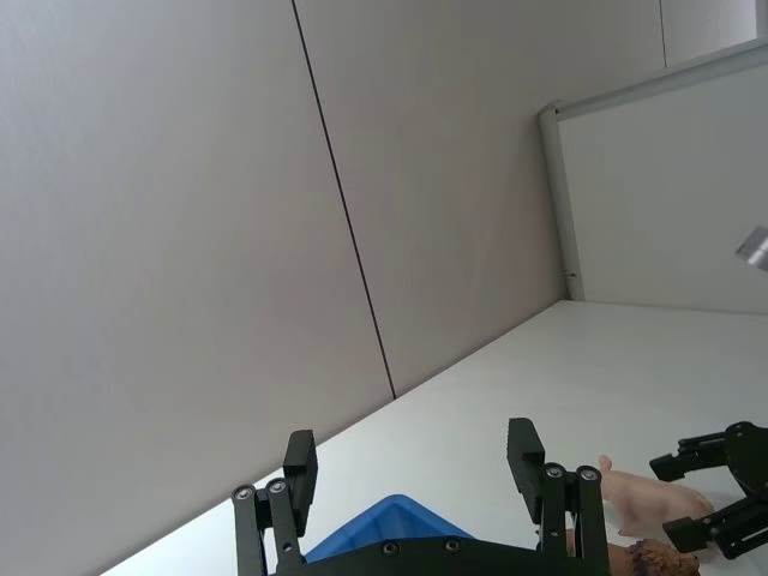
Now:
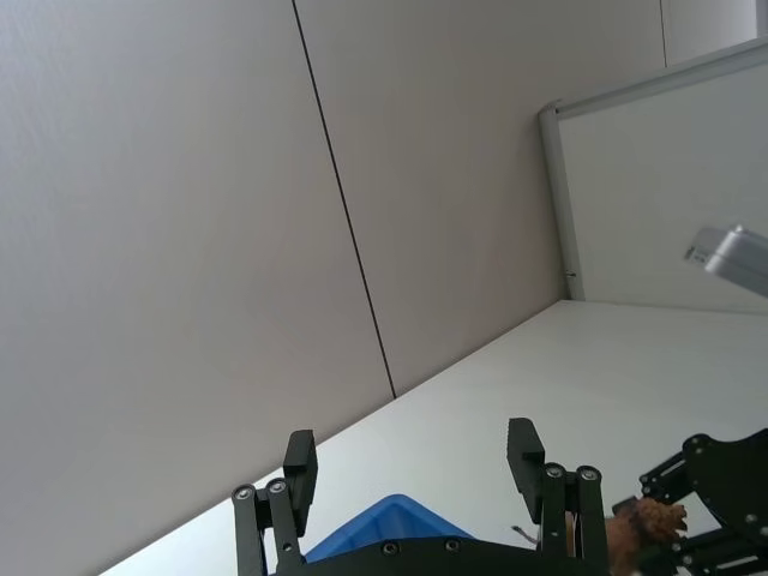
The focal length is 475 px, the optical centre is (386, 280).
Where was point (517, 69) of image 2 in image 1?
[517, 69]
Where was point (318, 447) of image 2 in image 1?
[318, 447]
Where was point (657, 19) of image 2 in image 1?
[656, 20]
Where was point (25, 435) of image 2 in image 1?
[25, 435]
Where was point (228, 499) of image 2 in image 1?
[228, 500]
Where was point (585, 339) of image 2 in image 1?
[585, 339]
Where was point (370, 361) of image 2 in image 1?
[370, 362]
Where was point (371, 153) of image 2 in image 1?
[371, 153]
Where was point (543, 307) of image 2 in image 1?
[543, 308]
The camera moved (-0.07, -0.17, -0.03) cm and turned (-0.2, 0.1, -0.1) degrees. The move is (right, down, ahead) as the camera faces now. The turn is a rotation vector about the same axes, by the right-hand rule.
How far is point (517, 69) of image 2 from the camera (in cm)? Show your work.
Match in image 1: (517, 69)
Lens distortion: small
Without the rotation = (517, 69) rotated by (0.2, -0.1, 0.1) degrees = (517, 67)
Disparity in y = 67 - 69 = -2 px, too small to triangulate
Depth ≈ 75.6 cm
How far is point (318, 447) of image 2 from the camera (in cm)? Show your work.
Match in image 1: (318, 447)
Lens distortion: small
Without the rotation = (318, 447) rotated by (0.2, -0.1, 0.1) degrees = (317, 445)
Disparity in y = 445 - 447 = -2 px, too small to triangulate
Depth ≈ 59.6 cm
